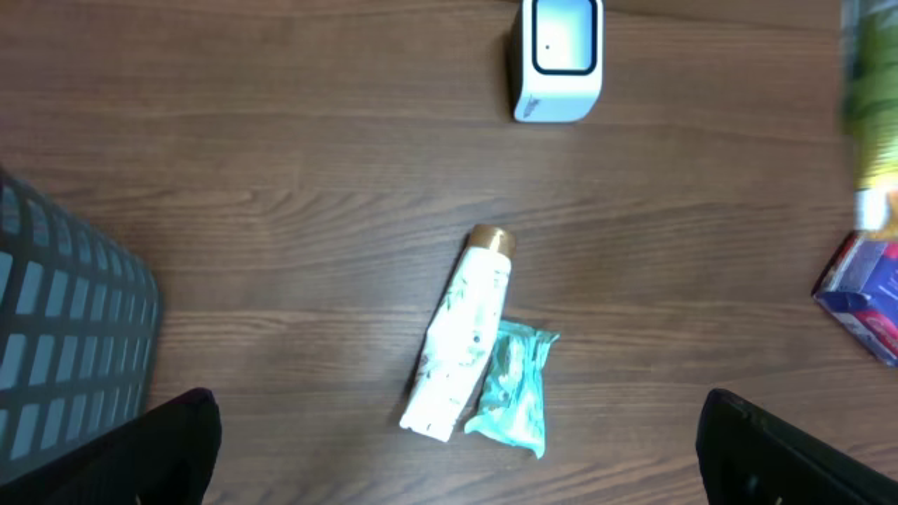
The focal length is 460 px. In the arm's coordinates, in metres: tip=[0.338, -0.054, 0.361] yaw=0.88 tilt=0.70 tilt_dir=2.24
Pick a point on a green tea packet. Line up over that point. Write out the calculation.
Green tea packet: at (510, 421)
Spot straight below the gripper: (384, 369)
Gap right in the image ≈ 0.117 m
Gap up in the image ≈ -0.046 m
Image right, in the arm's axes = (cos(yaw), sin(yaw)) = (cos(0.88), sin(0.88)) = (0.637, 0.771)
Image up, in the arm's axes = (-sin(yaw), cos(yaw)) = (-0.771, 0.637)
Move = gap right · image right + gap up · image up = 0.117 · (0.637, 0.771) + (-0.046) · (-0.771, 0.637) = (0.110, 0.061) m
New position = tip + move = (0.338, -0.054) + (0.110, 0.061) = (0.448, 0.007) m
Length of the move = √(0.110² + 0.061²) = 0.126 m
Lined up to begin with (within 0.02 m)? 0.126 ≥ 0.02, so no
